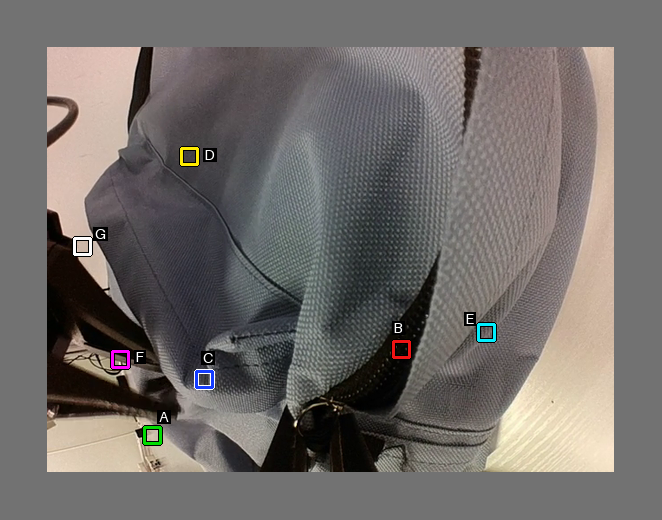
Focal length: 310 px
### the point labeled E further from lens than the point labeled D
No

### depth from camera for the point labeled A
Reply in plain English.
The estimated depth of the point labeled A from the camera is 61.7 centimeters.

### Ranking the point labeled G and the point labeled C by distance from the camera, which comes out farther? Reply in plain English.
Comparing the point labeled C and the point labeled G, the more distant object is the point labeled G.

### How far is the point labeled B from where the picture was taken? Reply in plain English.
From where the picture was taken, the point labeled B is about 7.0 centimeters away.

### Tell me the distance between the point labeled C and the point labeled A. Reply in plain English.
A straight line from the point labeled C to the point labeled A would be 78.7 centimeters long.

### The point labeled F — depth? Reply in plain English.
The point labeled F is at a depth of 10.6 centimeters.

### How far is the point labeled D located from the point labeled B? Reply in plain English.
The point labeled D and the point labeled B sit about 16.2 centimeters from each other.

